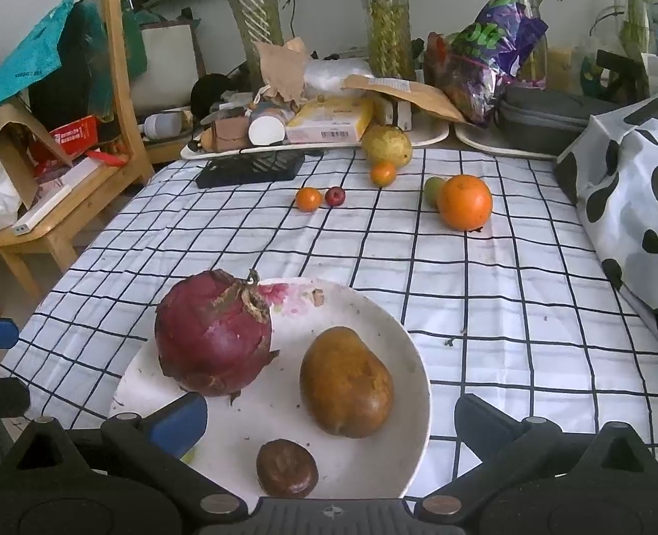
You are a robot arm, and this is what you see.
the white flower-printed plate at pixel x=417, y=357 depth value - 20.9cm
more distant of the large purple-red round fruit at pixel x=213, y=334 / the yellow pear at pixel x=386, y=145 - the yellow pear
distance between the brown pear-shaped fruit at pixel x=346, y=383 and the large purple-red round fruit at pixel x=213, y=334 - 7.7cm
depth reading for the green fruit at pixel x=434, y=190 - 37.2cm
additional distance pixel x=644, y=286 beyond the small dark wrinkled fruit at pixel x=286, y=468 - 6.3cm
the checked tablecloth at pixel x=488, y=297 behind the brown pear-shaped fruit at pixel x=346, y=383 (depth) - 8.6cm
